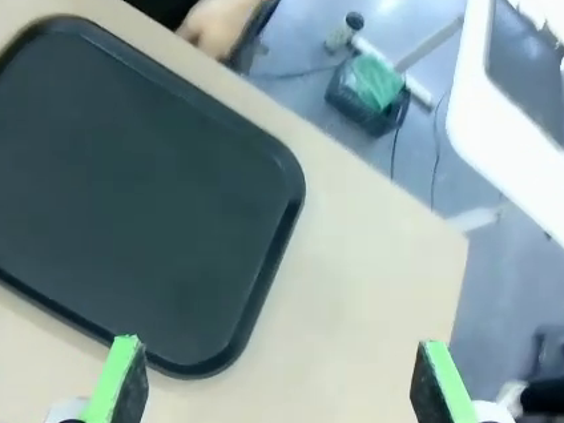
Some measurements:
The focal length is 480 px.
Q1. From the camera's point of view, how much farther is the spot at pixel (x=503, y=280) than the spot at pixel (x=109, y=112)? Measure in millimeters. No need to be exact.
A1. Roughly 1345 millimetres

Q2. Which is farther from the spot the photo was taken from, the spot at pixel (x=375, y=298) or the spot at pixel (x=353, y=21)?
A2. The spot at pixel (x=353, y=21)

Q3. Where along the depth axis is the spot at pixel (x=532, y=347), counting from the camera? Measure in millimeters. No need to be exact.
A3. Roughly 1757 millimetres

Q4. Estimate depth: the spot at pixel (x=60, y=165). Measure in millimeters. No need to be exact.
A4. Roughly 401 millimetres

